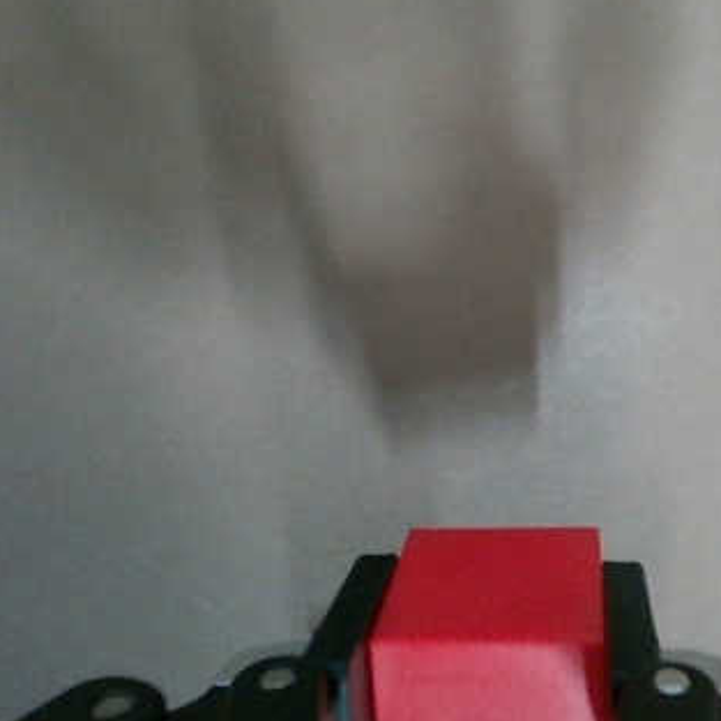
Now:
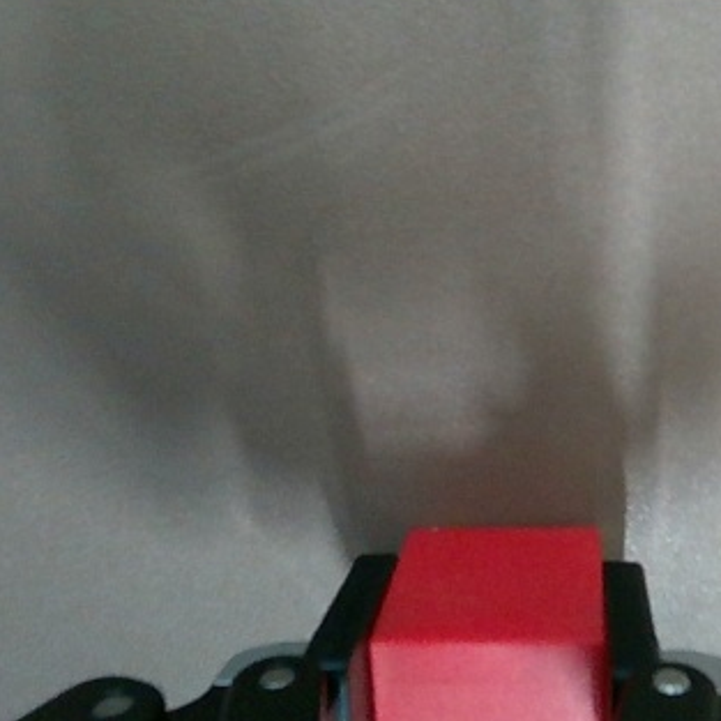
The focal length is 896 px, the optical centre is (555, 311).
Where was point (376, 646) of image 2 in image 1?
on the gripper
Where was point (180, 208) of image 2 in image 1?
[78, 355]
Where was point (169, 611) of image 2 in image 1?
[105, 623]
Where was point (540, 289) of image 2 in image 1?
[358, 395]
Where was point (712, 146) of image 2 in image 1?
[477, 294]
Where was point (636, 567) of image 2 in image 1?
on the gripper
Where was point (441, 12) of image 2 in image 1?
[261, 213]
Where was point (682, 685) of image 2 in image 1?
on the gripper
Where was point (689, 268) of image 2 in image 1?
[468, 376]
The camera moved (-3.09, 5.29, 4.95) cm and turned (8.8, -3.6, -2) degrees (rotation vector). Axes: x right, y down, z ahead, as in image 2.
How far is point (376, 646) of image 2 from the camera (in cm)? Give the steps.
In image 1: it moves with the camera, so can't triangulate
Depth ≈ 12.7 cm
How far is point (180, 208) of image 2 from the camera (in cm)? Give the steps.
In image 1: (78, 355)
Lens distortion: small
Corrected for the turn = (78, 355) rotated by (-8.8, 3.6, 2) degrees = (137, 476)
Parallax in y = 476 − 208 = 268 px
Pixels from centre = 476 − 311 = 165 px
Depth = (focal length × move down − pixels from centre × move ahead) ÷ parallax = (896 × 5.29 − 165 × 4.95) ÷ 268 = (4739.84 − 816.75) ÷ 268 = 3923.09 ÷ 268 = 14.6 cm
